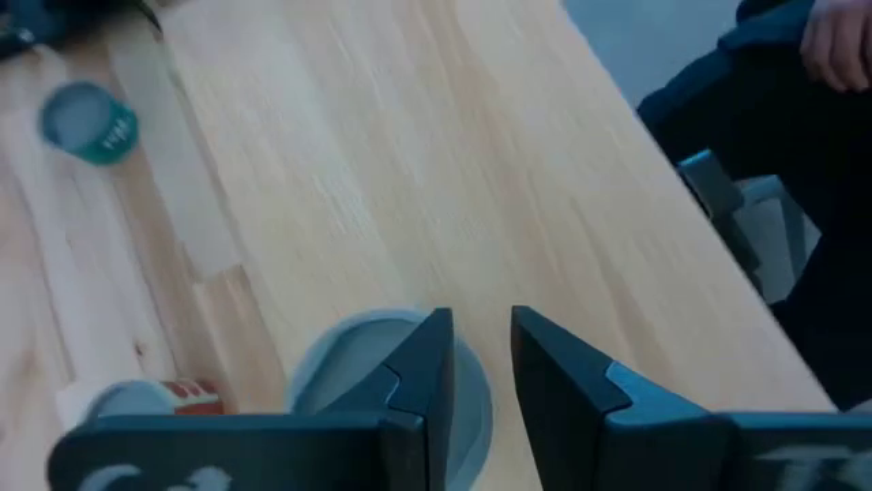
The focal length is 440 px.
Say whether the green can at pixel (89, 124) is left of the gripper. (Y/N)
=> Y
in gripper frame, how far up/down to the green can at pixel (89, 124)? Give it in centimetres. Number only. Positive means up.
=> 2.9
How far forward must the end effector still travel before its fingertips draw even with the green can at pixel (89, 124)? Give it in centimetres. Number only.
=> 28.3
